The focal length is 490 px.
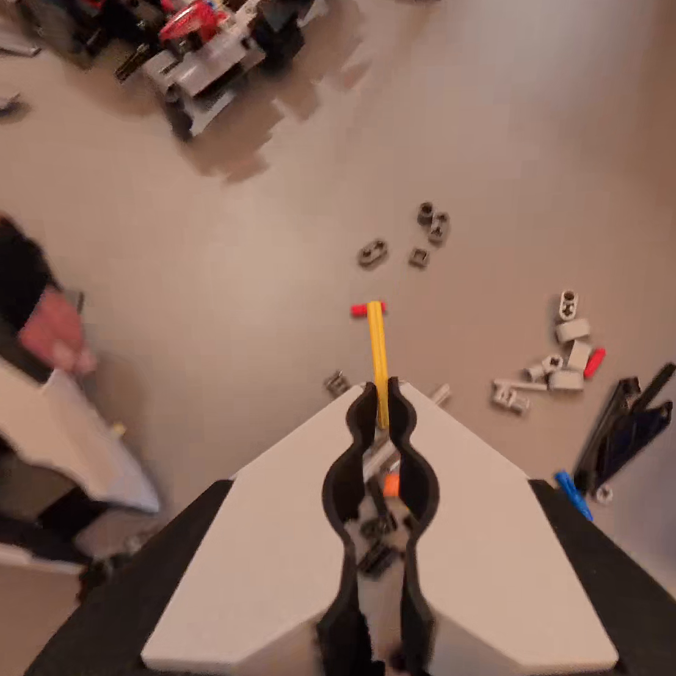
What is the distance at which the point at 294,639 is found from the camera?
6.0 cm

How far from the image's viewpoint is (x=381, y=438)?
20.5 centimetres

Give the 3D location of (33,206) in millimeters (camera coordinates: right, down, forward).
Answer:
(-139, -56, 260)

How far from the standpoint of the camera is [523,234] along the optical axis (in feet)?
0.799

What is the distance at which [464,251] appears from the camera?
24.2 cm

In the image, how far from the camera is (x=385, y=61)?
0.929 feet

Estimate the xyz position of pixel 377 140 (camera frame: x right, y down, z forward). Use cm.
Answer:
(2.2, -9.3, 26.6)

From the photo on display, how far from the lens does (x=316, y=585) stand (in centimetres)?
6.8

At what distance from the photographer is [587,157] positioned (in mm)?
258

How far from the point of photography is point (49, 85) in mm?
284

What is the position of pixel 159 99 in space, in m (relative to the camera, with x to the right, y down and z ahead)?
(-0.078, -0.102, 0.257)

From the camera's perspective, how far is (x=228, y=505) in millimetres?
86
